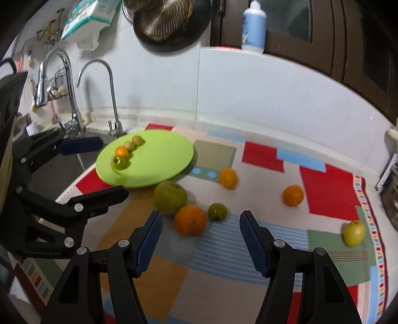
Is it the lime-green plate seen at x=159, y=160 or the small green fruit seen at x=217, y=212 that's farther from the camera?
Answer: I'd go with the lime-green plate.
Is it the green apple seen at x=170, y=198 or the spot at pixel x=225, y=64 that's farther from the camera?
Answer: I'd go with the spot at pixel x=225, y=64.
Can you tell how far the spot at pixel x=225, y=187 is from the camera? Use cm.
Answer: Somewhere near 27.3 cm.
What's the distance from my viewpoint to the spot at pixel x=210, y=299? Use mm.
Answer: The camera is 129 mm from the spot at pixel x=210, y=299.
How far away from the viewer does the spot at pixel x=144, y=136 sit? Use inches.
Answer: Roughly 15.1 in from the viewpoint.
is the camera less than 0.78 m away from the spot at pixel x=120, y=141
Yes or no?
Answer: yes
